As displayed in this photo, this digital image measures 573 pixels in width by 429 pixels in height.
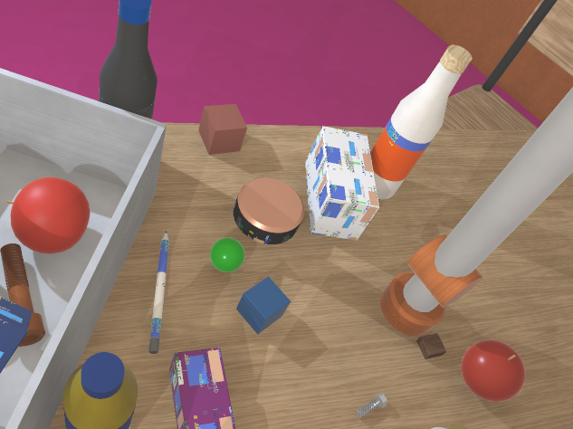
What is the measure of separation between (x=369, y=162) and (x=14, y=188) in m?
0.429

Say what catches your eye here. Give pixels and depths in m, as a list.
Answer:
- bottle (99, 406): 0.398 m
- cube (222, 128): 0.707 m
- can (268, 211): 0.661 m

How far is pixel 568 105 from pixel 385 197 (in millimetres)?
385

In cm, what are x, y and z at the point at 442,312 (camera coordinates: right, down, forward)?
(18.1, 11.4, 64.5)

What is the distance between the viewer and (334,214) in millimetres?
673

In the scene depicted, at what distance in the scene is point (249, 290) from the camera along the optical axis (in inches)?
23.01

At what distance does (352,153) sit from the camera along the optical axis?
0.708 metres

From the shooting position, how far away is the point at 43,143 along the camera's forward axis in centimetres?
62.6

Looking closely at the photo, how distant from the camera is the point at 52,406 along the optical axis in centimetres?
47.1

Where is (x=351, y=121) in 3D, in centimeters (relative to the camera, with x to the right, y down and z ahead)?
(24.8, -35.3, 208.5)

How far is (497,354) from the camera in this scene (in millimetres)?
600

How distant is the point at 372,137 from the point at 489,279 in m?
0.273

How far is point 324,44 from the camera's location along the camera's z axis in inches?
92.37

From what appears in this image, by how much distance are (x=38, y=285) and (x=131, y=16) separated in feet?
0.935

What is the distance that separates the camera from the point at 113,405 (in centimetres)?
40.4

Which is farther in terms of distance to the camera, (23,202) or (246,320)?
(246,320)
